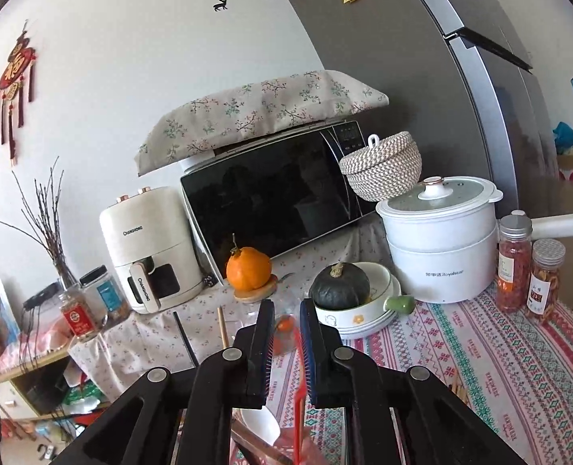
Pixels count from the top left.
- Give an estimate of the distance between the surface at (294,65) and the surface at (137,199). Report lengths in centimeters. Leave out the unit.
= 74.5
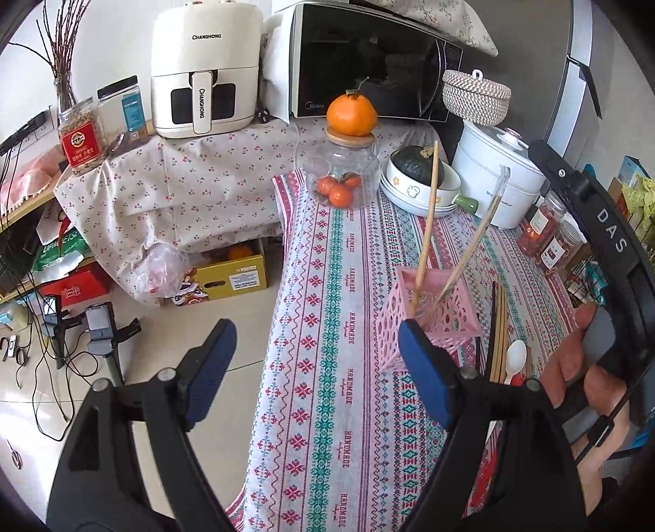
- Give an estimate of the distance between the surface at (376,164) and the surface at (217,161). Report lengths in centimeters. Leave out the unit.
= 31.2
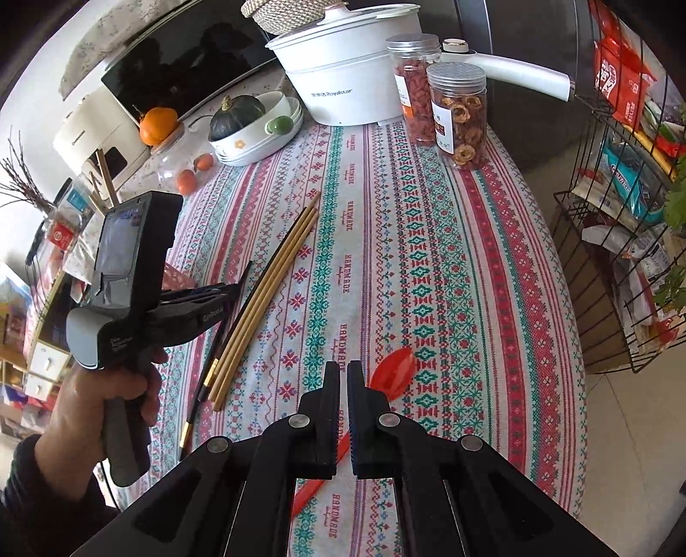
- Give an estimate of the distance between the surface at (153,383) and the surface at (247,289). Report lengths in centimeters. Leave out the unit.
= 15.2
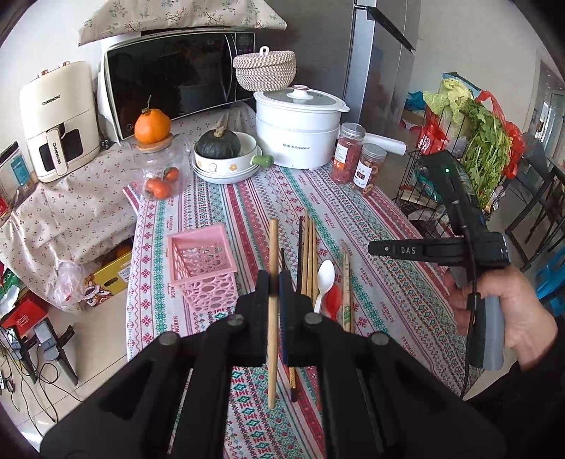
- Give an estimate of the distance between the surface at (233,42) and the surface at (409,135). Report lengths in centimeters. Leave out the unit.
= 230.9
